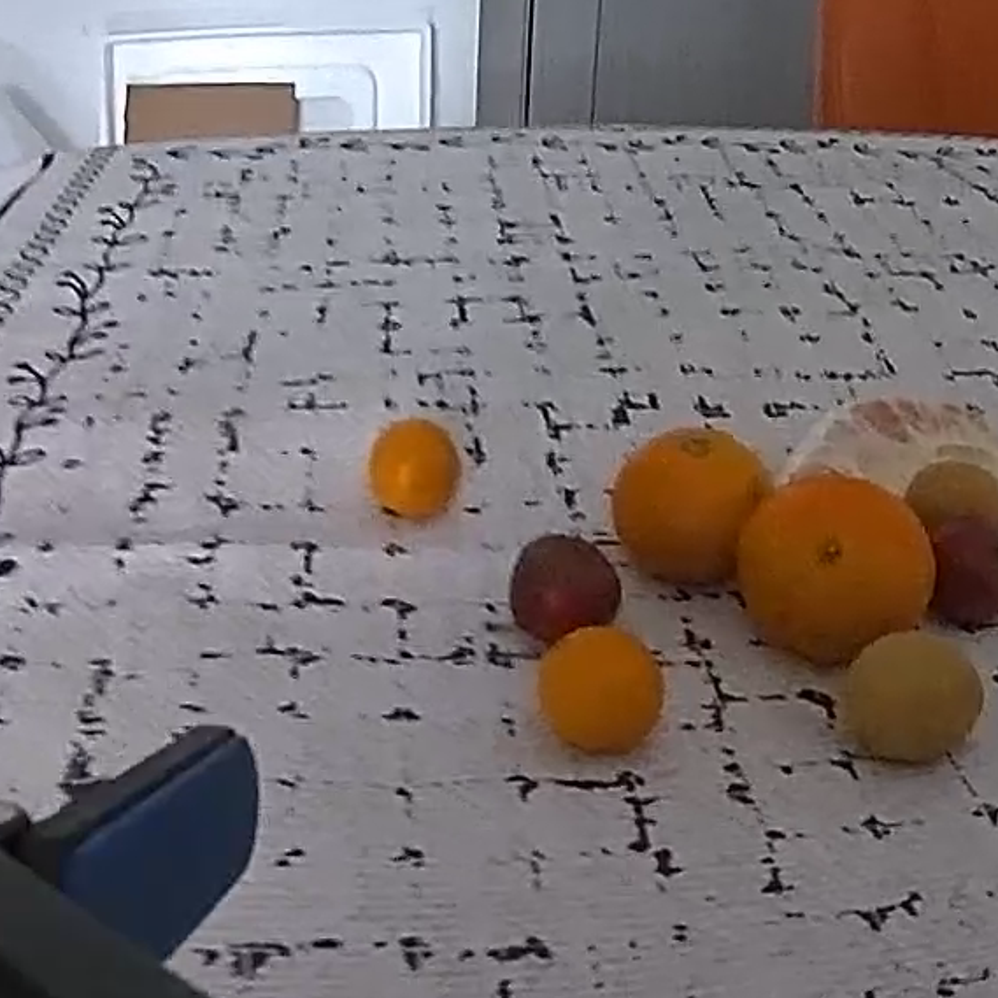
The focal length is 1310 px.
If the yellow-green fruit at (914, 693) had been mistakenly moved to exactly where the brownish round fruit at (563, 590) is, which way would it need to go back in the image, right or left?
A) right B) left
A

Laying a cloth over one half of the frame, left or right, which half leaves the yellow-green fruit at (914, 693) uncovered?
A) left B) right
A

